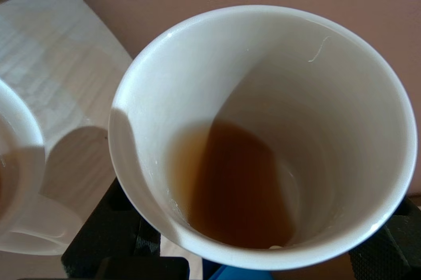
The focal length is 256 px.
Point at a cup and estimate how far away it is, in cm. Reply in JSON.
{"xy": [293, 79], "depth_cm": 9.3}
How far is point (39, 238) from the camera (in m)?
0.172
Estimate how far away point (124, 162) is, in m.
0.060
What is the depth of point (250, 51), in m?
0.087
